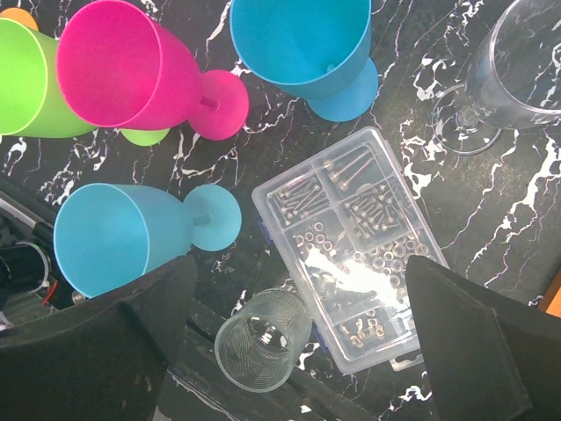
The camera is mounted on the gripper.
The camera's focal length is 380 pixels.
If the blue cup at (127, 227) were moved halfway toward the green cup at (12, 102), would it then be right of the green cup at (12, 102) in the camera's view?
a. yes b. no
a
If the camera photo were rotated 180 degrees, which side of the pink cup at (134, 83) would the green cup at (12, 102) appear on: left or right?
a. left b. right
b
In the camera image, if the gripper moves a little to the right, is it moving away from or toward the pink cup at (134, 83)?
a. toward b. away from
b
